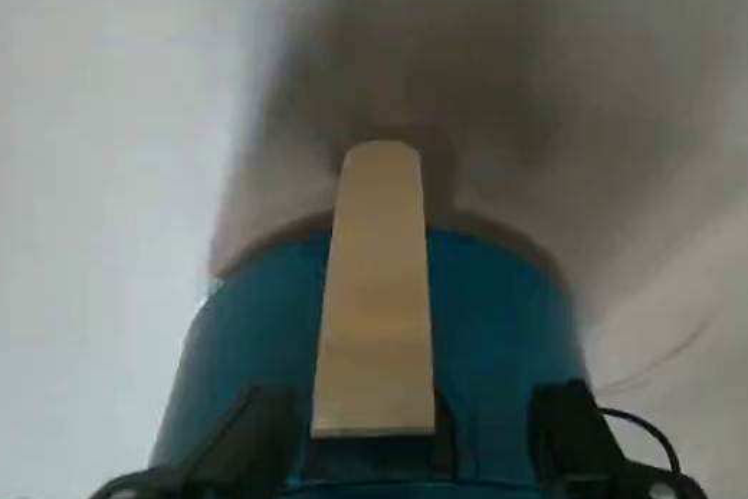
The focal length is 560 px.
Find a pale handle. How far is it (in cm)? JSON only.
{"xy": [373, 292], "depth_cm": 17.9}
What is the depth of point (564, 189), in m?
0.275
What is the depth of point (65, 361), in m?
0.343
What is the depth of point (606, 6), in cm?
21.3
